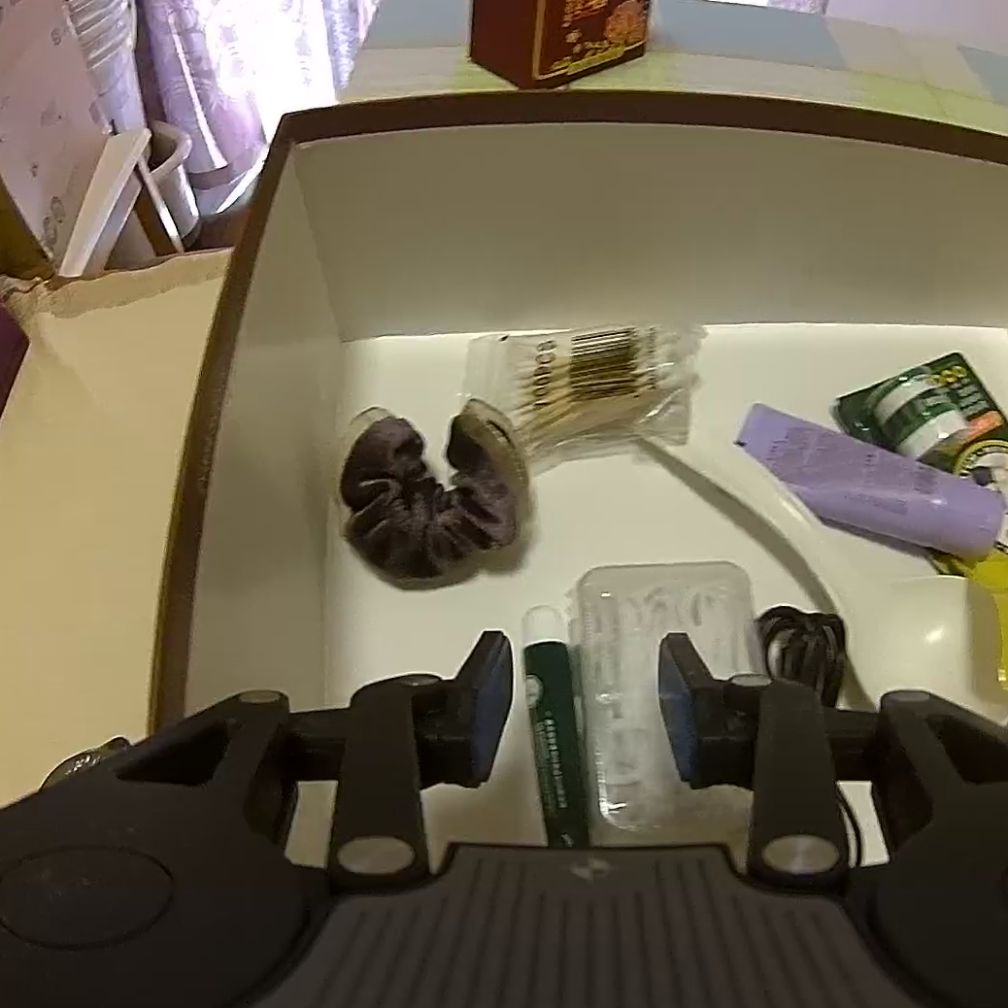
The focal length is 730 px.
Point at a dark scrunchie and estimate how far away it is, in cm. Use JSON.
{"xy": [428, 506], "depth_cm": 23.1}
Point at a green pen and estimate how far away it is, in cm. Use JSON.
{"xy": [553, 729], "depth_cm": 20.9}
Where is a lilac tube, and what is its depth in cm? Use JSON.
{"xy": [875, 482], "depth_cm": 26.1}
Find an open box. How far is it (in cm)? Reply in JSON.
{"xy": [700, 122], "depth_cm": 22.8}
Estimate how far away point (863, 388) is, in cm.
29.9
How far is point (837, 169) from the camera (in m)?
0.248
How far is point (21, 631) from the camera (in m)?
0.479
